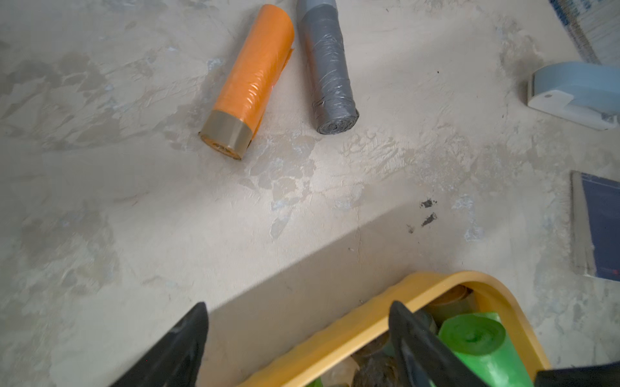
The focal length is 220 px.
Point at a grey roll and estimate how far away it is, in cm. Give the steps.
Position in the image: (330, 67)
Endpoints: (307, 68), (345, 61)
Span in the image = √((345 − 307)² + (68 − 61)²) = 39 px
Actual span ≈ 4.0 cm
Depth = focal length × actual span / span in the image = 220 × 4.0 / 39 = 22.6 cm
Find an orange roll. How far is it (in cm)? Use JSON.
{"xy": [255, 76], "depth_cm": 20.5}
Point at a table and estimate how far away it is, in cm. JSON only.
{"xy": [134, 201], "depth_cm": 21.7}
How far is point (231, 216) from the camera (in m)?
0.23
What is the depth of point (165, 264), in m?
0.21
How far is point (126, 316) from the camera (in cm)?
20.5
